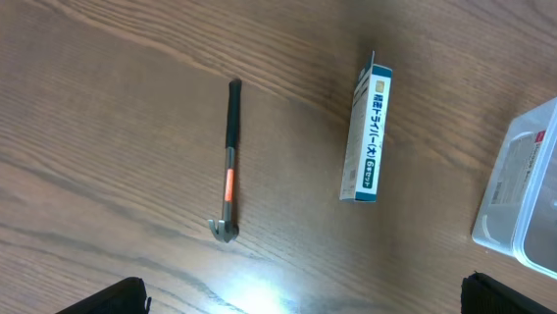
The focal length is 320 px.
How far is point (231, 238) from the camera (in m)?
0.364
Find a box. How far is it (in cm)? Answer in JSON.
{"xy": [369, 108], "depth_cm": 30.8}
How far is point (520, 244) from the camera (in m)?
0.276
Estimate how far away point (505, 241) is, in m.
0.294
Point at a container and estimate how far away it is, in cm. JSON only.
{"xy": [552, 184], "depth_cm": 38.5}
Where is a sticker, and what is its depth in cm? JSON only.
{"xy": [524, 148], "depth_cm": 33.7}
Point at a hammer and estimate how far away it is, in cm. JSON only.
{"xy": [226, 231], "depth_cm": 31.9}
